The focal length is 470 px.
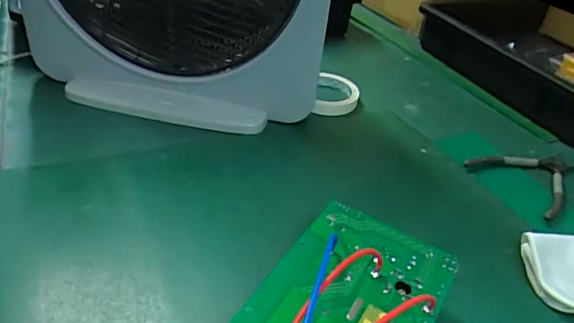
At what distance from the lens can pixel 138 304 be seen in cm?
36.7

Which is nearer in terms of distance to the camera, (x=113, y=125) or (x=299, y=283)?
(x=299, y=283)

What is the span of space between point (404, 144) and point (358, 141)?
0.057 m

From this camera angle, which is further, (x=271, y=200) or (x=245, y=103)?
(x=245, y=103)

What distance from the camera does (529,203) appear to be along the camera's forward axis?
0.520 meters

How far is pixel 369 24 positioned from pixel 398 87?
0.215 metres

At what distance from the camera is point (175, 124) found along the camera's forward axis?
56.6cm

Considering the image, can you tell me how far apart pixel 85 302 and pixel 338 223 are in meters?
0.204

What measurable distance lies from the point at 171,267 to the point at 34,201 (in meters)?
0.150

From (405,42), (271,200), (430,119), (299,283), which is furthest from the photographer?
(405,42)

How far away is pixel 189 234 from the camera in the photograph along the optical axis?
1.416ft

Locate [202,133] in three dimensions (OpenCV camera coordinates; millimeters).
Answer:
(-101, -34, 564)

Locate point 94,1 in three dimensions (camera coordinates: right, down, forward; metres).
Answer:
(-0.207, -0.172, 0.502)

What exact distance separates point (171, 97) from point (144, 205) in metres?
0.172

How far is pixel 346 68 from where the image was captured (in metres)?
0.750

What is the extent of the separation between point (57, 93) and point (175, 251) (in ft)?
1.002

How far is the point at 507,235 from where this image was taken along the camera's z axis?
0.470m

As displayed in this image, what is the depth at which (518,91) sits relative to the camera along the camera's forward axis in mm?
847

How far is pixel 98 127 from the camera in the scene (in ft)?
1.833

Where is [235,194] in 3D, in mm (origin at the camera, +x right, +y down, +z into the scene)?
(-52, 33, 476)

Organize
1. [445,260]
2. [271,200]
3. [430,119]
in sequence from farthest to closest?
1. [430,119]
2. [271,200]
3. [445,260]

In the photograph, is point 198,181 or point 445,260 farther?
point 198,181

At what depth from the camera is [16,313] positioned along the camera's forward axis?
1.127ft
